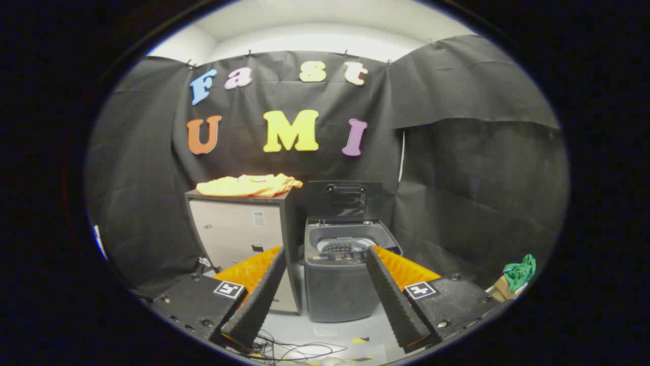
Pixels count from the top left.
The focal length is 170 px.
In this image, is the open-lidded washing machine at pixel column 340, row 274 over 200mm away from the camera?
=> yes
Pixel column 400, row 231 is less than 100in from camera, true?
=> yes
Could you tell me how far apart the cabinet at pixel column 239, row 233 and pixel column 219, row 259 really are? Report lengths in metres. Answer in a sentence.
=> Measured point to point, the cabinet at pixel column 239, row 233 and pixel column 219, row 259 are 0.216m apart.
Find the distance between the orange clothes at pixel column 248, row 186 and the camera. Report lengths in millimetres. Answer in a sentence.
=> Measured from the camera, the orange clothes at pixel column 248, row 186 is 527mm away.
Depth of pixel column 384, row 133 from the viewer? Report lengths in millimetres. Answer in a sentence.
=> In camera coordinates, pixel column 384, row 133 has a depth of 1102mm.
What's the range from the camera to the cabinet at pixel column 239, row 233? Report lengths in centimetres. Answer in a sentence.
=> From where the picture was taken, the cabinet at pixel column 239, row 233 is about 48.7cm away.
